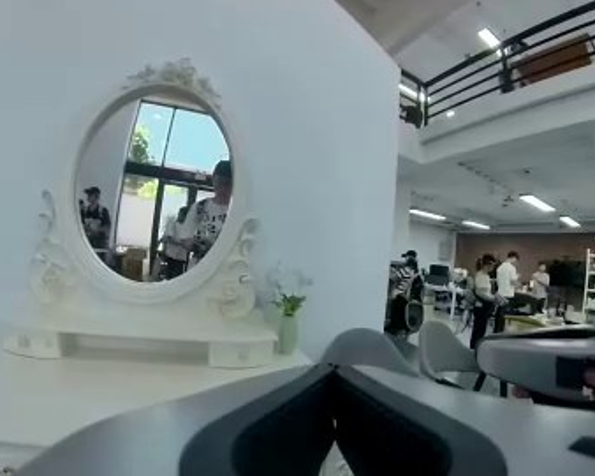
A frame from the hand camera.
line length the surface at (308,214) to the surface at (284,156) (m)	0.217
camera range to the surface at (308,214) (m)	0.927
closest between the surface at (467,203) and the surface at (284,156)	surface at (284,156)
